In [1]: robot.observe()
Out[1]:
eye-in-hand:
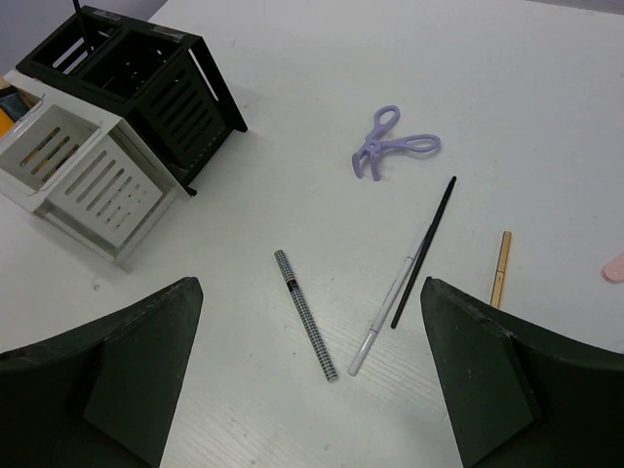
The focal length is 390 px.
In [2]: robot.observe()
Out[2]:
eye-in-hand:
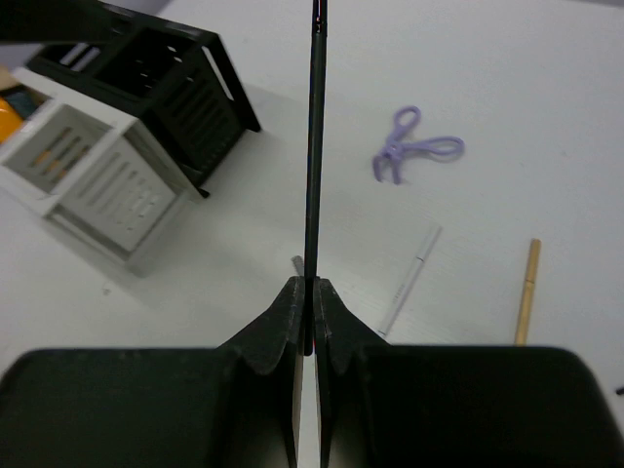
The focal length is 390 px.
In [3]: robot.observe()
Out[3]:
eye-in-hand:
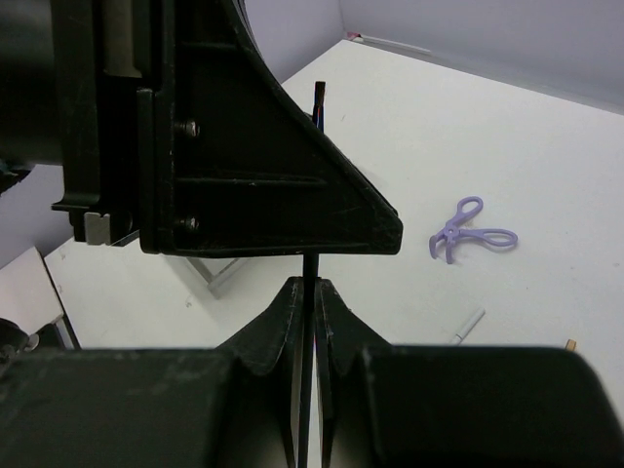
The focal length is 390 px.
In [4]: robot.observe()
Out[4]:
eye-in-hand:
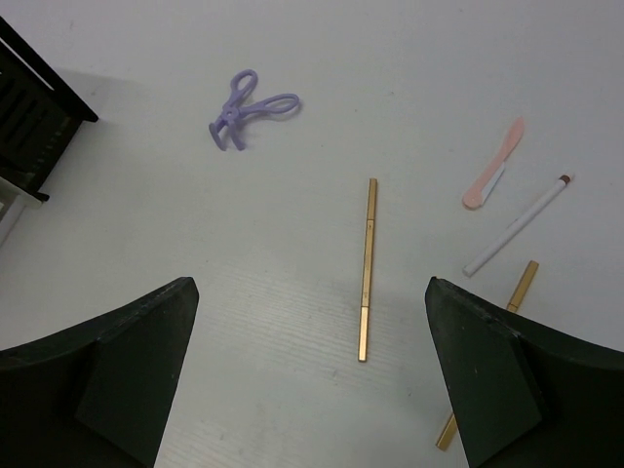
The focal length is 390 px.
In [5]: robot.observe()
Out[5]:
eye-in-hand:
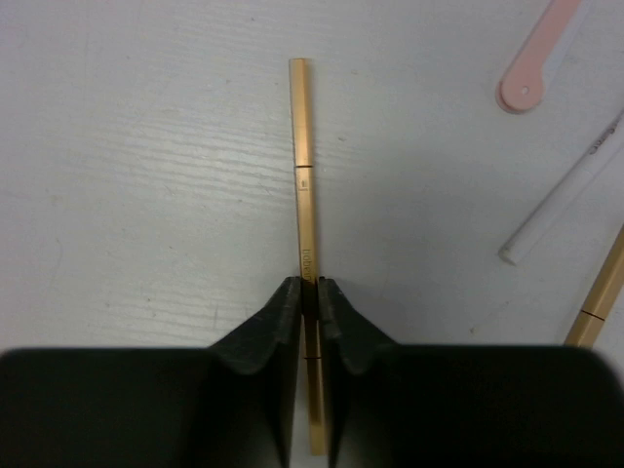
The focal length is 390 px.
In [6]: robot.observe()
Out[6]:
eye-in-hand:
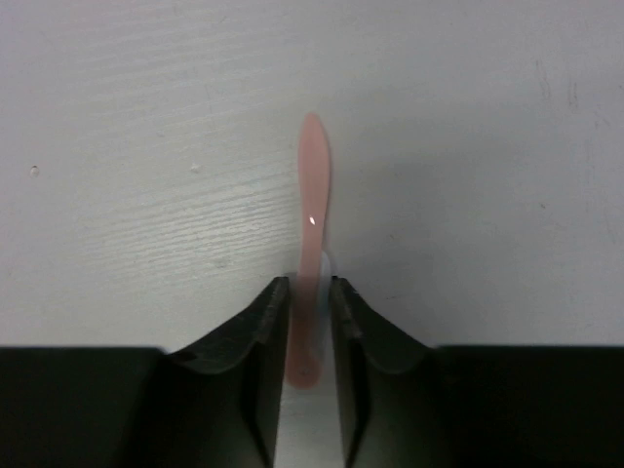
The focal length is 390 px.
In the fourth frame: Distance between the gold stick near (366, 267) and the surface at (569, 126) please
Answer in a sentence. The distance separating the gold stick near (366, 267) and the surface at (569, 126) is roughly 220 mm.
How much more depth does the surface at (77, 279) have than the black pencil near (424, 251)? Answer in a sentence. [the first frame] The depth of the surface at (77, 279) exceeds that of the black pencil near (424, 251) by 70 mm.
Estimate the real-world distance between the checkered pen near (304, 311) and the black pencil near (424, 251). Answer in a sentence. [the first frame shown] The Euclidean distance from the checkered pen near (304, 311) to the black pencil near (424, 251) measures 120 mm.
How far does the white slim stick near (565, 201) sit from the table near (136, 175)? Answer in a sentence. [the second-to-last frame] The estimated distance from the white slim stick near (565, 201) to the table near (136, 175) is 166 mm.
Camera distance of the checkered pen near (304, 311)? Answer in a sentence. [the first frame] From the lens, the checkered pen near (304, 311) is about 337 mm away.
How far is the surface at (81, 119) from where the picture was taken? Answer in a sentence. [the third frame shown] From the lens, the surface at (81, 119) is about 100 mm away.
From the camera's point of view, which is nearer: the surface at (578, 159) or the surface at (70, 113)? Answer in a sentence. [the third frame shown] Between the surface at (578, 159) and the surface at (70, 113), the one closer to the camera is the surface at (70, 113).
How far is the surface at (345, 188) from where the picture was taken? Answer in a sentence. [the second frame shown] The picture puts the surface at (345, 188) at a depth of 389 mm.
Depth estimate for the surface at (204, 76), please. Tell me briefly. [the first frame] The surface at (204, 76) is at a depth of 412 mm.
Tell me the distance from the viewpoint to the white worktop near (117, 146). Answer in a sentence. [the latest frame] Relative to the camera, the white worktop near (117, 146) sits at a depth of 151 mm.
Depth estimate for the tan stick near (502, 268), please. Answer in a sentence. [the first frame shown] The estimated depth of the tan stick near (502, 268) from the camera is 321 mm.
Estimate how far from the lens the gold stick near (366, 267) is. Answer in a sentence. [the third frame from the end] The estimated depth of the gold stick near (366, 267) from the camera is 304 mm.
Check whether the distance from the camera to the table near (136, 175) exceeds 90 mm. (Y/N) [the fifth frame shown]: Y
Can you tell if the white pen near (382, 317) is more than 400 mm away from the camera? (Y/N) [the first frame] N
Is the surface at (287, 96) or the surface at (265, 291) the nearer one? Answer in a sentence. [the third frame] Depth-wise, of the surface at (287, 96) and the surface at (265, 291), the nearer is the surface at (287, 96).
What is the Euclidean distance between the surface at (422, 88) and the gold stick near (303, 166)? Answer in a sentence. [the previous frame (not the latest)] Going straight from the surface at (422, 88) to the gold stick near (303, 166) covers 54 mm.
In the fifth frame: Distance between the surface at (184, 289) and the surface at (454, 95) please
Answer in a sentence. The direct distance between the surface at (184, 289) and the surface at (454, 95) works out to 129 mm.
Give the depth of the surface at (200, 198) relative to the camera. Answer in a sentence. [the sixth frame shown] The range from the camera to the surface at (200, 198) is 151 mm.
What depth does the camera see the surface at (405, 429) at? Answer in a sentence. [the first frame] The estimated depth of the surface at (405, 429) from the camera is 287 mm.
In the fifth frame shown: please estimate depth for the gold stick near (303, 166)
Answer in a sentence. From the lens, the gold stick near (303, 166) is about 144 mm away.
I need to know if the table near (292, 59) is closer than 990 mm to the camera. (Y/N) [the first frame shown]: Y
